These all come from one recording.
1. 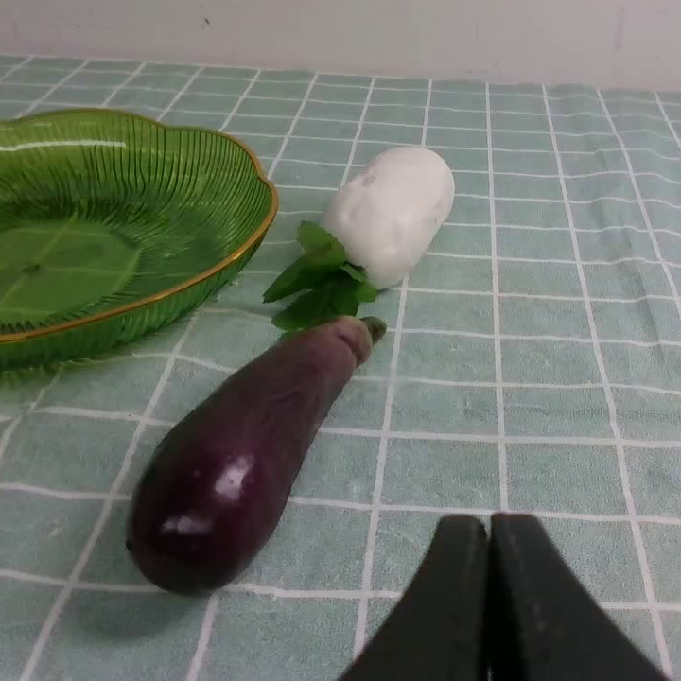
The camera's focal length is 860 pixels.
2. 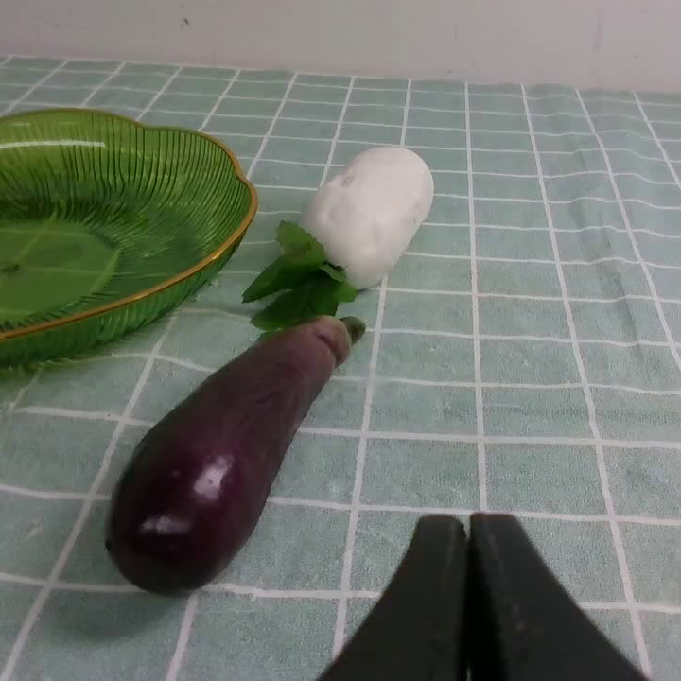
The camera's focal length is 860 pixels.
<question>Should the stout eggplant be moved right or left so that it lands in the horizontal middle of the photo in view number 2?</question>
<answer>Right.</answer>
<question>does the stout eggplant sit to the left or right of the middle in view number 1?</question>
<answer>Left.</answer>
